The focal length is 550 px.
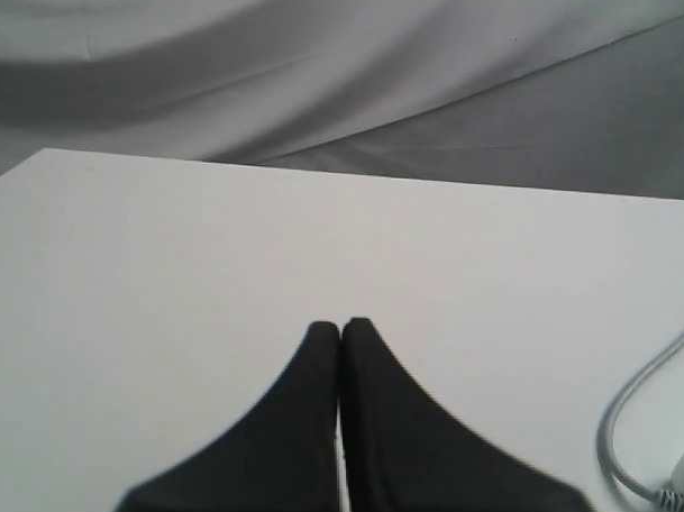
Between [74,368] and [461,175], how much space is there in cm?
100.4

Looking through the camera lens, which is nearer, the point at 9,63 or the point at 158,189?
the point at 158,189

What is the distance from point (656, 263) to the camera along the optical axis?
57.4cm

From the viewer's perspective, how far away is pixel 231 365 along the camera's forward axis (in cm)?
45.1

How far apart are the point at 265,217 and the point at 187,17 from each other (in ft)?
2.117

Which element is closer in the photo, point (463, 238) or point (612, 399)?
point (612, 399)

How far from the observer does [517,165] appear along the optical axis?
1257mm

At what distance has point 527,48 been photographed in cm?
110.4

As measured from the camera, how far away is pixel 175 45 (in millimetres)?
1109

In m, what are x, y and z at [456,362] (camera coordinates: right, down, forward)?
(0.093, 0.086, 0.455)

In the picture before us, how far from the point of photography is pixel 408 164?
127.1 cm

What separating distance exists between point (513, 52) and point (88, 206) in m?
0.863

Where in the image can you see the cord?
(609, 430)

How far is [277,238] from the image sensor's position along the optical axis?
23.94 inches

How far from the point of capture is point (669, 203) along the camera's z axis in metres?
0.677

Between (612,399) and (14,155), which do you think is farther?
(14,155)

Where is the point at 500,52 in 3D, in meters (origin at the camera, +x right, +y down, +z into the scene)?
(0.319, -0.411, 1.110)

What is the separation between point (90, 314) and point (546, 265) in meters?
0.442
